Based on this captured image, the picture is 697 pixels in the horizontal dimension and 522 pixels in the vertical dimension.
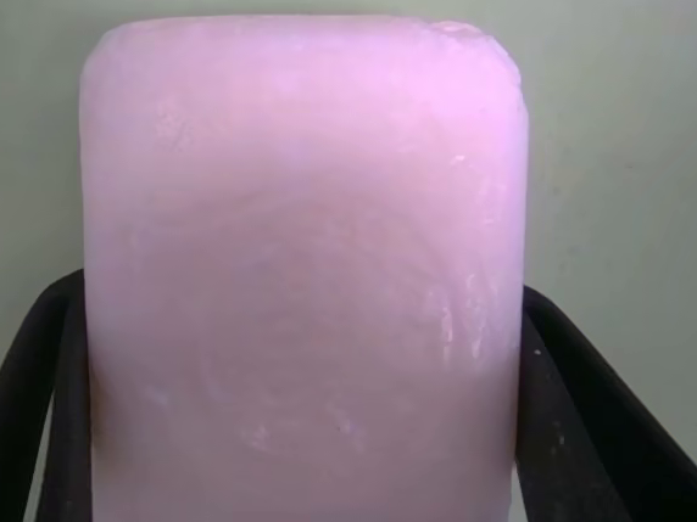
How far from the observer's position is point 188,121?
0.112 m

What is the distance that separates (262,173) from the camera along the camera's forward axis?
112mm

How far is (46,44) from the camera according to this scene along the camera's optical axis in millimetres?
133

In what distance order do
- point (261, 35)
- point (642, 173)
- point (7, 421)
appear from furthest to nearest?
1. point (642, 173)
2. point (261, 35)
3. point (7, 421)

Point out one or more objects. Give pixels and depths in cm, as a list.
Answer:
- white soap-like bar (301,323): 11.4 cm

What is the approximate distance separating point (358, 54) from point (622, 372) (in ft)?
0.248

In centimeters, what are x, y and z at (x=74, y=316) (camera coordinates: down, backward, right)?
(0.9, -11.7, -4.2)

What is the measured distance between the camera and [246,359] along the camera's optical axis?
4.44 inches

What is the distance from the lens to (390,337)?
115mm

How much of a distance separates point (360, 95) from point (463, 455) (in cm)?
5.5

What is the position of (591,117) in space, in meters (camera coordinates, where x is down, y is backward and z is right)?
(-0.024, -0.146, 0.041)

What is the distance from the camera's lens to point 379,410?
0.116 m

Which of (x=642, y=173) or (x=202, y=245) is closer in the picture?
(x=202, y=245)

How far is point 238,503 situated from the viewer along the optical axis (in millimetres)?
114

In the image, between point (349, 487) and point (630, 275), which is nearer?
point (349, 487)

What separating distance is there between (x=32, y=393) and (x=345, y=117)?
5.8 centimetres

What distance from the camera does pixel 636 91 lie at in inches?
5.76

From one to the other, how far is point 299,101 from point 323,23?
0.044ft
